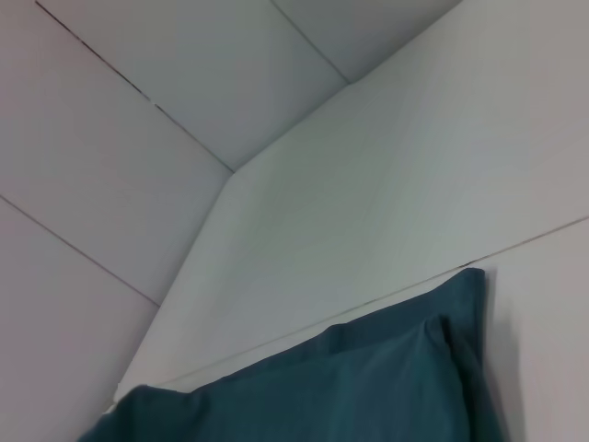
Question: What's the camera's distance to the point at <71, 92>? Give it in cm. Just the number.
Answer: 109.4

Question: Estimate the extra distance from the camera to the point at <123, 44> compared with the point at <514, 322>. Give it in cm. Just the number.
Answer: 73.0

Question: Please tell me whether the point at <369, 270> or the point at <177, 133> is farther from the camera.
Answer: point at <177, 133>

